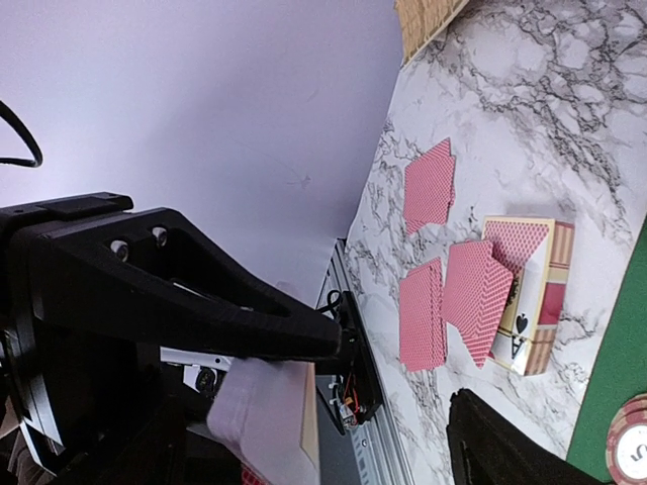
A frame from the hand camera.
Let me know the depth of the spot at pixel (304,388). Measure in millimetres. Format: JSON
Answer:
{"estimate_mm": 88}
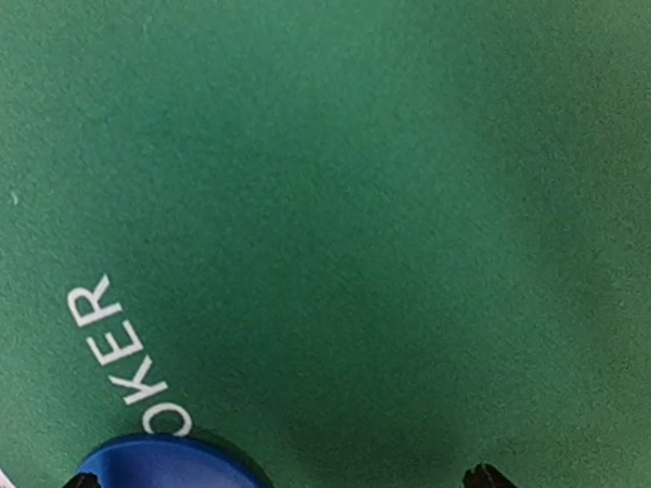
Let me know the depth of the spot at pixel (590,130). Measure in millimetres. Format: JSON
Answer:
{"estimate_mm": 89}
